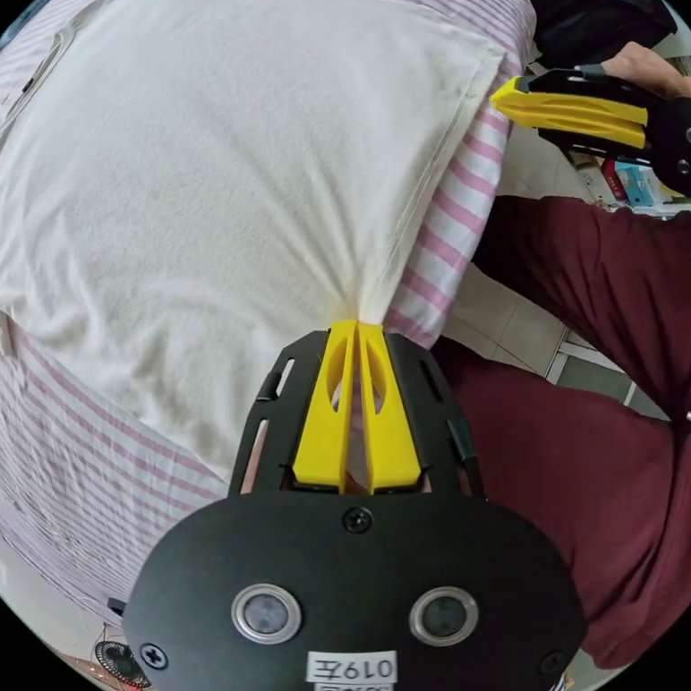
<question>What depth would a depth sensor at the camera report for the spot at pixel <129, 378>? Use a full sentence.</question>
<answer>Measured from the camera, the spot at pixel <129, 378> is 17.4 cm away.</answer>
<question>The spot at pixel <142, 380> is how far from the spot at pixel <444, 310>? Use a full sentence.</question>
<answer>The estimated distance from the spot at pixel <142, 380> to the spot at pixel <444, 310> is 27.7 cm.</answer>
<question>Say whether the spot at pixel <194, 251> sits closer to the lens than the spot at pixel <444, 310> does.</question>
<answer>yep</answer>
